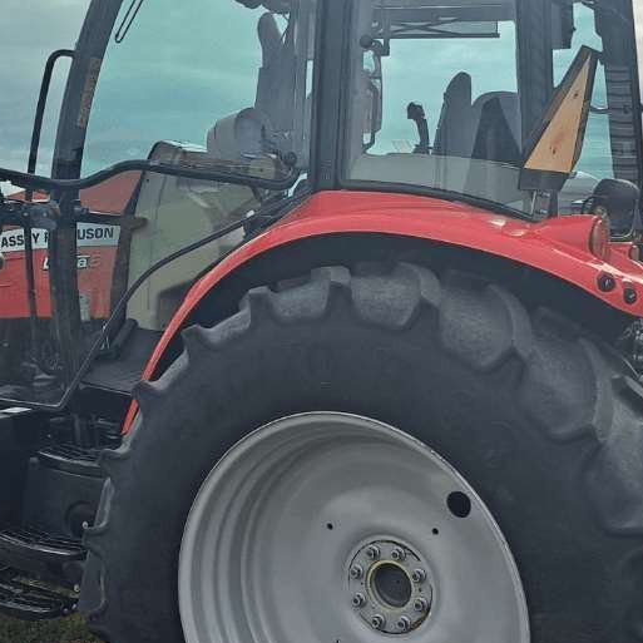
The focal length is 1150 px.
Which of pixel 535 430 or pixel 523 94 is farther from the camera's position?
pixel 523 94

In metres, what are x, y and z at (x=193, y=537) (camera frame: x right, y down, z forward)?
(-0.30, 0.51, 2.71)

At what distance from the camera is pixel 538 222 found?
281 cm

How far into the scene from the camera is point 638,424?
91.5 inches

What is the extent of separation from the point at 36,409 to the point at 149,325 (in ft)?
1.63

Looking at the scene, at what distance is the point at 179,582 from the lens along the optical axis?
2.72 metres

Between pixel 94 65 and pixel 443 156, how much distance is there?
1256mm

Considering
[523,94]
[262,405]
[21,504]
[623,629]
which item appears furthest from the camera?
[21,504]

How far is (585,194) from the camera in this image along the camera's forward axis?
11.3 ft

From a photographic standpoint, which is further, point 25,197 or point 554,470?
point 25,197

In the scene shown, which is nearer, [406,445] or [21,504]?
[406,445]

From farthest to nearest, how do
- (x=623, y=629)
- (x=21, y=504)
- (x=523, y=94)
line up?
1. (x=21, y=504)
2. (x=523, y=94)
3. (x=623, y=629)

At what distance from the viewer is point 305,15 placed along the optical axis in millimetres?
3114

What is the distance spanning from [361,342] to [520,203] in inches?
28.1

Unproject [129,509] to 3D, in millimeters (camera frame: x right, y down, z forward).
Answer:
(-459, 450, 2720)

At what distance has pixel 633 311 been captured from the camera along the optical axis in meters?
2.36

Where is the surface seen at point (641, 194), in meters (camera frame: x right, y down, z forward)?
(1.04, -0.41, 3.86)

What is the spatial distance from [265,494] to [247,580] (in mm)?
228

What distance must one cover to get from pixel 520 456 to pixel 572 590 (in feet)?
0.89

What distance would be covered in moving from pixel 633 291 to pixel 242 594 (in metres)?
1.20

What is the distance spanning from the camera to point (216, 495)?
8.87 feet

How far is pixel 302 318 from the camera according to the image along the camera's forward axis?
2531mm

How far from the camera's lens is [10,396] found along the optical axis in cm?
376
